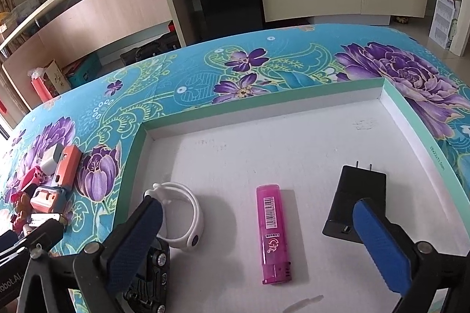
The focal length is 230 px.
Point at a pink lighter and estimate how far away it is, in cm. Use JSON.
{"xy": [274, 239], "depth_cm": 15.2}
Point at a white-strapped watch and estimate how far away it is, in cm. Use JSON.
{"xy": [184, 221], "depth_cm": 18.2}
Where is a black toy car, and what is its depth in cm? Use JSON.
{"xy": [151, 283], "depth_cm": 12.3}
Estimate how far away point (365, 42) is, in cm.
33.6
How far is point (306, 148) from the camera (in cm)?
21.6
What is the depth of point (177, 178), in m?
0.21
